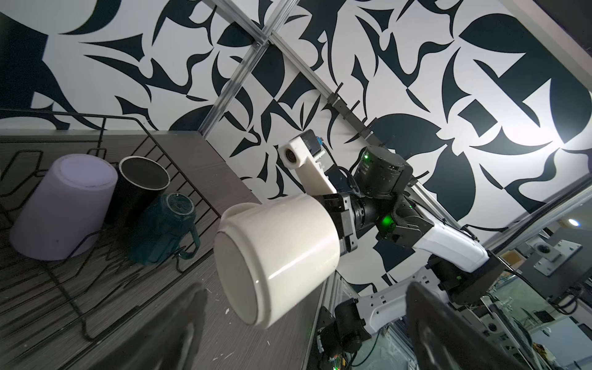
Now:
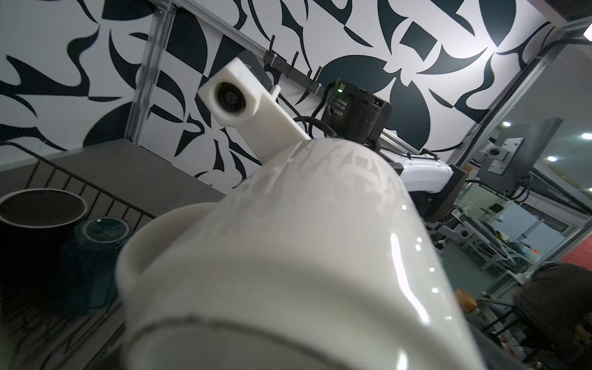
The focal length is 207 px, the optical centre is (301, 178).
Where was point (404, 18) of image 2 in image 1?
[467, 94]
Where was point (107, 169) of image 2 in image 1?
[180, 153]
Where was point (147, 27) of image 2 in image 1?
[243, 53]
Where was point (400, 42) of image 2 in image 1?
[459, 114]
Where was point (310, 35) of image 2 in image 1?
[373, 89]
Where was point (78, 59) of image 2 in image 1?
[191, 68]
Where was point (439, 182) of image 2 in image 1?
[471, 261]
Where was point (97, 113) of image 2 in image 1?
[187, 107]
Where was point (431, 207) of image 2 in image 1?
[457, 286]
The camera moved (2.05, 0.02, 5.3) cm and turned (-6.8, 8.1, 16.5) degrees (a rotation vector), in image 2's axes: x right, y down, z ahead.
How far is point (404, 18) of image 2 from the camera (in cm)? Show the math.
Match in image 1: (467, 94)
Lens distortion: small, but non-square pixels can throw off triangulation
Depth: about 63.7 cm
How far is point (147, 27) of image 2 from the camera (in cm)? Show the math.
Match in image 1: (243, 53)
Lens distortion: small, but non-square pixels can throw off triangulation
Depth: about 62.0 cm
